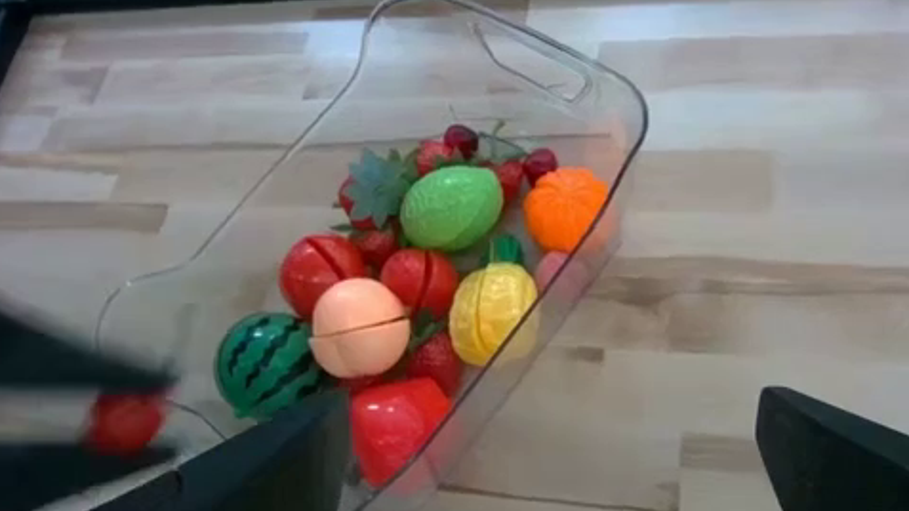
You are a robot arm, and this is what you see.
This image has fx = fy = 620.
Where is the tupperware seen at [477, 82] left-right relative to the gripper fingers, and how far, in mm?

About 38 mm left, I think.

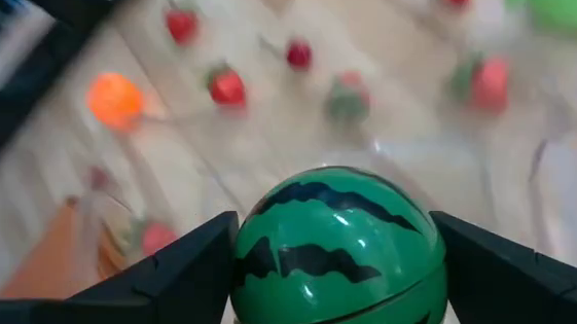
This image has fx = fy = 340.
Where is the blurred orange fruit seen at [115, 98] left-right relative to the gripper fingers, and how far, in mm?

About 209 mm left, I think.

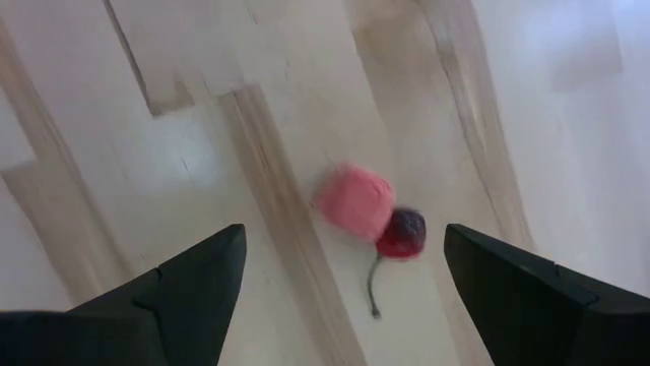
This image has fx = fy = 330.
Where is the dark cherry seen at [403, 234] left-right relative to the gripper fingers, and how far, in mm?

About 21 mm right, I think.

